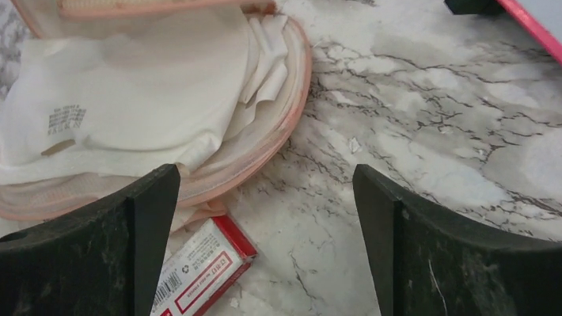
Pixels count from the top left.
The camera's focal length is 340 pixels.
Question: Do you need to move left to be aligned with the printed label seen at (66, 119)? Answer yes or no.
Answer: yes

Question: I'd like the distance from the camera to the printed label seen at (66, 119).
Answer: around 25.2 centimetres

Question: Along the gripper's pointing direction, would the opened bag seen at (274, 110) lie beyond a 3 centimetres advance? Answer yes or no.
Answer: yes

